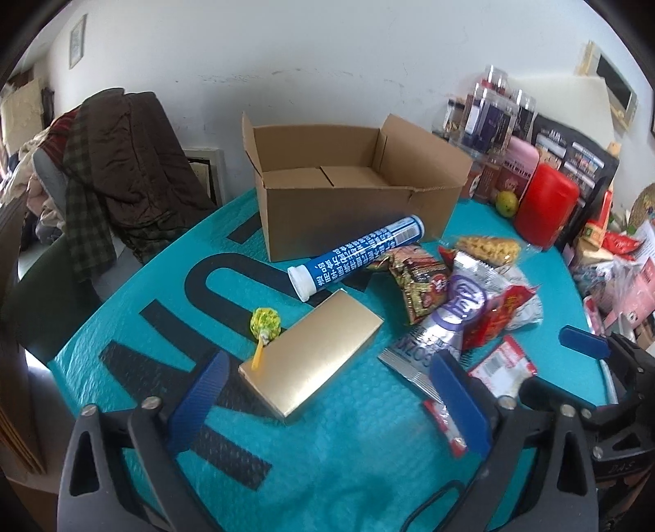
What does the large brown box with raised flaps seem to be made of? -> It seems to be made of cardboard.
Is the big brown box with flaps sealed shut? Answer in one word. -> No
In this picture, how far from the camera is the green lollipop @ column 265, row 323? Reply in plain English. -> 18.7 centimeters.
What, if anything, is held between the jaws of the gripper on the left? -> The left gripper isn't holding anything.
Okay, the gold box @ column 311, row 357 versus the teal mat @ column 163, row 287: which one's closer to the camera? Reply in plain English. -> It's the gold box.
